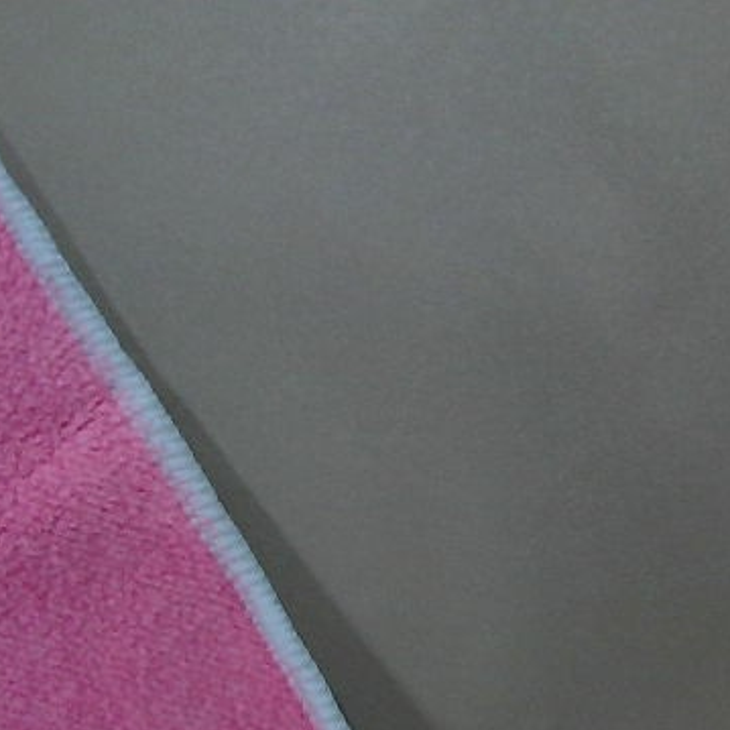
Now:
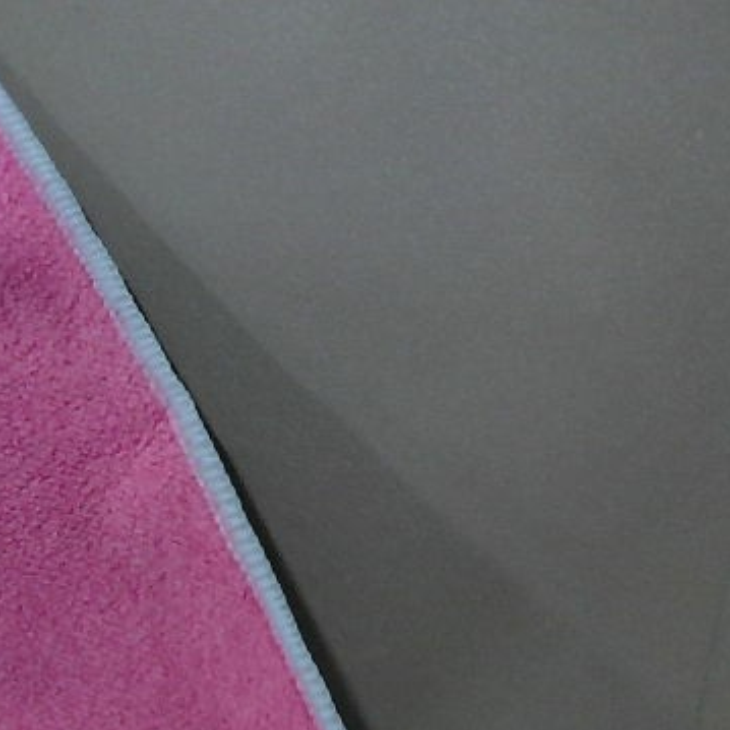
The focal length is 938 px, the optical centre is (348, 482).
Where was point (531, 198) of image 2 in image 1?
[725, 171]
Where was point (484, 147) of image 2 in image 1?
[667, 108]
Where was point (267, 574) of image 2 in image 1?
moved
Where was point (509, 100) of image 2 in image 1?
[699, 53]
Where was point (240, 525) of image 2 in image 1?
moved
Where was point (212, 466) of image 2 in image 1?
moved
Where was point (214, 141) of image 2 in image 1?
[328, 96]
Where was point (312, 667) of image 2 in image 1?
moved
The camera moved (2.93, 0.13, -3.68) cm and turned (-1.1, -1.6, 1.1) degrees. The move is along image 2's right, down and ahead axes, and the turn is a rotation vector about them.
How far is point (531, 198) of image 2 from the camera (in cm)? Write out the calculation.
In image 1: (725, 171)
Lens distortion: small
With the camera's turn undone = (725, 171) rotated by (1.1, 1.6, -1.1) degrees = (752, 140)
Disparity in x = 752 - 531 = 221 px
Pixels from centre = 752 - 348 = 404 px
Depth = (focal length * move right - pixels from centre * move ahead) / disparity = (938 * 2.93 - 404 * (-3.68)) / 221 = (2748.34 - (-1486.72)) / 221 = 4235.06 / 221 = 19.2 cm
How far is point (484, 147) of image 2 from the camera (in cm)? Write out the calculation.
In image 1: (667, 108)
Lens distortion: small
With the camera's turn undone = (667, 108) rotated by (1.1, 1.6, -1.1) degrees = (692, 77)
Disparity in x = 692 - 484 = 208 px
Pixels from centre = 692 - 348 = 344 px
Depth = (focal length * move right - pixels from centre * move ahead) / disparity = (938 * 2.93 - 344 * (-3.68)) / 208 = (2748.34 - (-1265.92)) / 208 = 4014.26 / 208 = 19.3 cm
